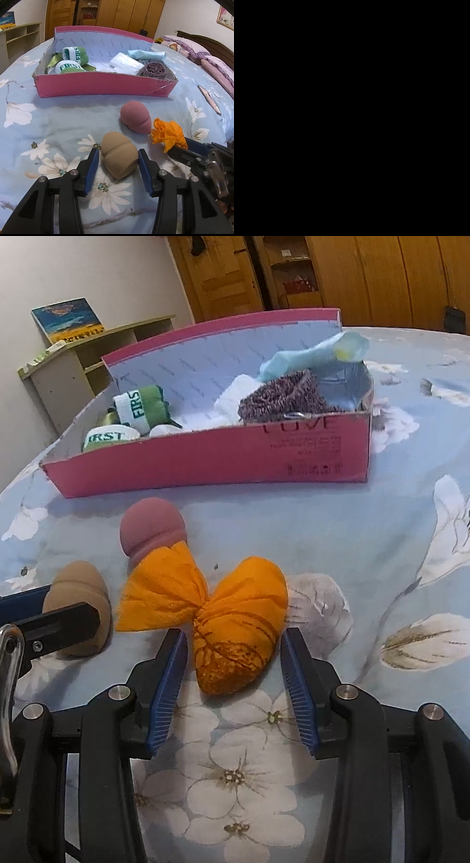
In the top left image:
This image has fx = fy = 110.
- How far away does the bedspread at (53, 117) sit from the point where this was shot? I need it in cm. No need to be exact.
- 14 cm
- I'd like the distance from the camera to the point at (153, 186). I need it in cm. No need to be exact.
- 6 cm
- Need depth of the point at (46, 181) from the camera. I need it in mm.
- 59 mm
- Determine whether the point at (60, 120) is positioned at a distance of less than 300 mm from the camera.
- Yes
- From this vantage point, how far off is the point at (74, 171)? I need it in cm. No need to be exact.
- 8 cm
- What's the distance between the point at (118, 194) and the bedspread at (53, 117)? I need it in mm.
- 131 mm
